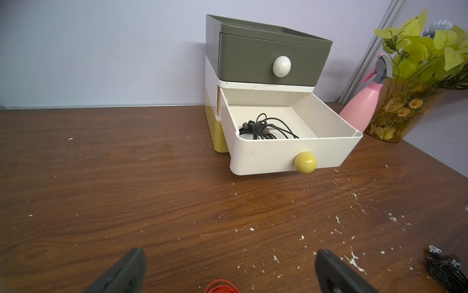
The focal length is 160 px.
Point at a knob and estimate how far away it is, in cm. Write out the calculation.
Pixel: (281, 64)
Edges: (272, 66), (290, 66)
Apparent size = 290 − 272 = 18 px
Actual size ≈ 2.9 cm
Depth = focal length × actual size / apparent size = 160 × 2.9 / 18 = 25.8 cm
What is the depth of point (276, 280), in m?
0.21
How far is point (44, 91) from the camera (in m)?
0.42
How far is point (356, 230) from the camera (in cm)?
27.9
